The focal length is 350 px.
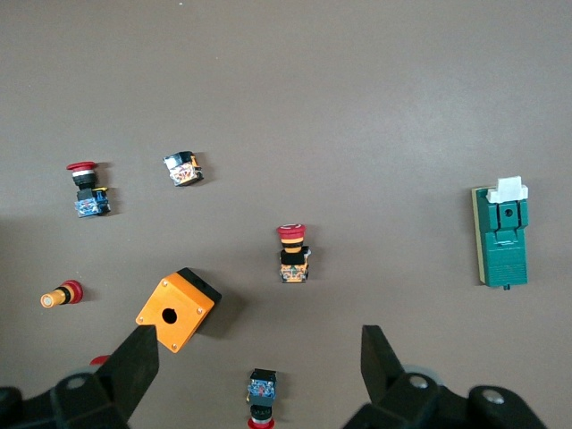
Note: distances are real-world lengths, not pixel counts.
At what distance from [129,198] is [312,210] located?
279 mm

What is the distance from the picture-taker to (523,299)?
1.409ft

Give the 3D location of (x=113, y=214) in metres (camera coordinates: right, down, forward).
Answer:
(-0.268, -0.006, 0.530)

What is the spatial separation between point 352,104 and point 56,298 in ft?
1.681

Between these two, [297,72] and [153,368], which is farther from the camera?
[297,72]

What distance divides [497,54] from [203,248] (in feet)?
1.497

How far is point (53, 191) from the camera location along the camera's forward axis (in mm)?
547

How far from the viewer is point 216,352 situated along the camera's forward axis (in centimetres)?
51.6

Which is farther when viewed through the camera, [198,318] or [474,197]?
[198,318]

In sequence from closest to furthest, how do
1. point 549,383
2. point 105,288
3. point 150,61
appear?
point 549,383
point 150,61
point 105,288

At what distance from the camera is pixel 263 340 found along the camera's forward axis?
500 millimetres

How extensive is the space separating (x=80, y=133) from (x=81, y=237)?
0.529ft

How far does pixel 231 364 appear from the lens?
51.3cm

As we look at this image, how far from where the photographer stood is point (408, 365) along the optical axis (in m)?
0.463

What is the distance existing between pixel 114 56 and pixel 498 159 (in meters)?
0.546

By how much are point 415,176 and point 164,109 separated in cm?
36.1

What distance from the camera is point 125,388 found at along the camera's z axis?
11.9 cm

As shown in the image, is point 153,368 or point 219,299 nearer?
point 153,368

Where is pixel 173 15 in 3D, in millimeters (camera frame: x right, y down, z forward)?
(-162, -286, 484)

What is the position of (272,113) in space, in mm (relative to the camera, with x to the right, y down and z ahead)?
(-22, -143, 470)

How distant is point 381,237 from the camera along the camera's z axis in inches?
17.96

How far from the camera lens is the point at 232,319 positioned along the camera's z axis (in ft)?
1.662

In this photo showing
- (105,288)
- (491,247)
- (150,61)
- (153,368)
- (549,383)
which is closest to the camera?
(153,368)
